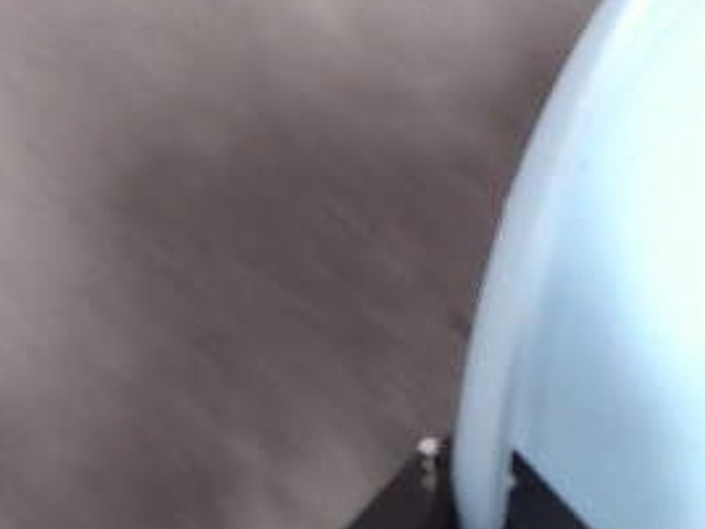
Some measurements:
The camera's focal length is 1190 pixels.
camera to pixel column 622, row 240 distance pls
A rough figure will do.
15 cm
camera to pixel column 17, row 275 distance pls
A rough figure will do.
25 cm
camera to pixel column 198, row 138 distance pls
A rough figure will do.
26 cm
